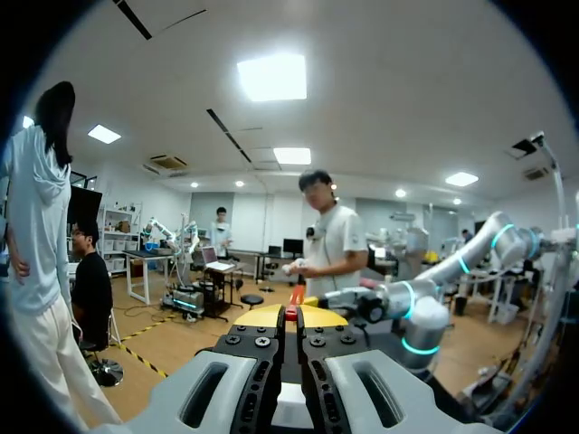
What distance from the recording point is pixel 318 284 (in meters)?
0.937

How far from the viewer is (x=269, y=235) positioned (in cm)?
523.1

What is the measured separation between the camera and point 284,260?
457.8 centimetres

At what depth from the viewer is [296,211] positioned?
5.217 meters

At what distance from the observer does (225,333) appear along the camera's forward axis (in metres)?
1.920

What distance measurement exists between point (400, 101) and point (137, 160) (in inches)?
185.97

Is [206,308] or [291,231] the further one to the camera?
[291,231]

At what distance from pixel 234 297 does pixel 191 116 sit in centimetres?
303.5

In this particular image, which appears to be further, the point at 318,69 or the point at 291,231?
the point at 291,231

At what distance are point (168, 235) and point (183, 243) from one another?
0.369 metres

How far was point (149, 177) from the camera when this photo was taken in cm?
395.0

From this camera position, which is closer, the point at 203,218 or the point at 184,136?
the point at 184,136

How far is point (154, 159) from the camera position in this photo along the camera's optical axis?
3.045 m

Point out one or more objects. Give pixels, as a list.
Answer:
- short red tape (294, 295)

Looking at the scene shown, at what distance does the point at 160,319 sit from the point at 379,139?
3856 millimetres

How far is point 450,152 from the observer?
83.74 inches

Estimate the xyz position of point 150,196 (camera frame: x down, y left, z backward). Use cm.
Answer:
(-72.2, 381.9, -403.9)

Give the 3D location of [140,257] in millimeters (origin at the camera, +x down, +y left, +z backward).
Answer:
(479, 2180, -2058)
